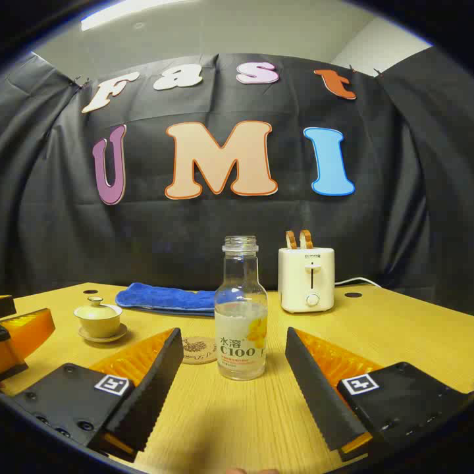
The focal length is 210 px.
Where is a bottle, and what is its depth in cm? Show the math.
Location: (241, 309)
Endpoints: (214, 308), (267, 308)
Apparent span = 267 - 214 = 53 px
Physical span: about 6.6 cm
Depth = focal length * physical span / apparent span = 210 * 6.6 / 53 = 26.2 cm
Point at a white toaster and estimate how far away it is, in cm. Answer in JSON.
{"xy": [306, 279], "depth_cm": 51.1}
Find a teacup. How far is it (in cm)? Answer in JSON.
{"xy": [99, 320], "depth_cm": 29.9}
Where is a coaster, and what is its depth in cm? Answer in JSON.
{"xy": [199, 349], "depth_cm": 33.8}
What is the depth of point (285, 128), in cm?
73.4
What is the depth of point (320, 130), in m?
0.723
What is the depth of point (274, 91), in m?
0.737
